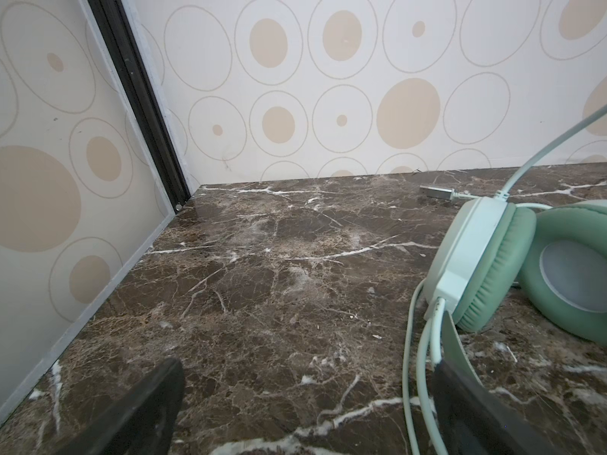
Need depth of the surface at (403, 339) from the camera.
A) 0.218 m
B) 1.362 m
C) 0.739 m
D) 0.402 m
A
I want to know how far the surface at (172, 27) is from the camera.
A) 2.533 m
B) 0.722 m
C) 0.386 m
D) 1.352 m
C
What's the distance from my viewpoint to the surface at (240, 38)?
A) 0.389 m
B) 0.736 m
A
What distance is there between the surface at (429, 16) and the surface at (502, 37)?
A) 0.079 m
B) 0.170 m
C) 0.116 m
C
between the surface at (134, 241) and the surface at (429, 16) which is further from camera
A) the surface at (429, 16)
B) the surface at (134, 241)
B
